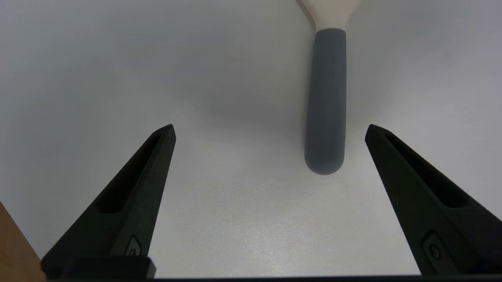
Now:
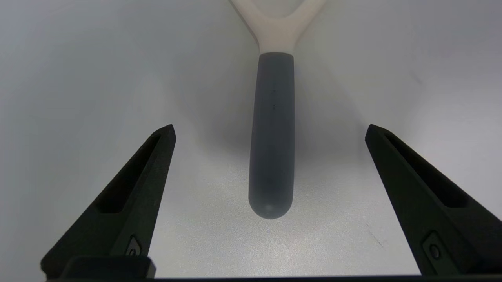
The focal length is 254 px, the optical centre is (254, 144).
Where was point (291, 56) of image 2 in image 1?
[344, 32]
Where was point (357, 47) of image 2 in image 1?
[395, 28]
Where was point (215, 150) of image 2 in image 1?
[268, 118]
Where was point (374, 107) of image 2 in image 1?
[409, 80]
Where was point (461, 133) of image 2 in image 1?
[482, 102]
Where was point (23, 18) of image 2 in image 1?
out of view
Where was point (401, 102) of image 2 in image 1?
[431, 75]
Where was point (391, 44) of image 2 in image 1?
[424, 26]
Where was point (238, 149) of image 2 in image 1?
[289, 117]
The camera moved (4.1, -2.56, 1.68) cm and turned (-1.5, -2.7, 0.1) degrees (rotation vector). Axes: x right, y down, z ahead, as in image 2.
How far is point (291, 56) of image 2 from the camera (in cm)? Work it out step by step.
Same point in image 1: (344, 32)
Lens distortion: small
Corrected for the turn = (344, 32) rotated by (1.5, 2.7, -0.1) degrees = (359, 22)
Disparity in x = 359 − 291 = 68 px
Pixels from centre = 359 − 254 = 105 px
Depth = (focal length × move right − pixels from centre × move ahead) ÷ disparity = (254 × 4.1 − 105 × 1.68) ÷ 68 = (1041.4 − 176.4) ÷ 68 = 865 ÷ 68 = 12.7 cm
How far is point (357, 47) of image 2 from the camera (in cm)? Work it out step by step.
Same point in image 1: (395, 28)
Lens distortion: small
Corrected for the turn = (395, 28) rotated by (1.5, 2.7, -0.1) degrees = (413, 16)
Disparity in x = 413 − 357 = 56 px
Pixels from centre = 413 − 254 = 159 px
Depth = (focal length × move right − pixels from centre × move ahead) ÷ disparity = (254 × 4.1 − 159 × 1.68) ÷ 56 = (1041.4 − 267.12) ÷ 56 = 774.28 ÷ 56 = 13.8 cm
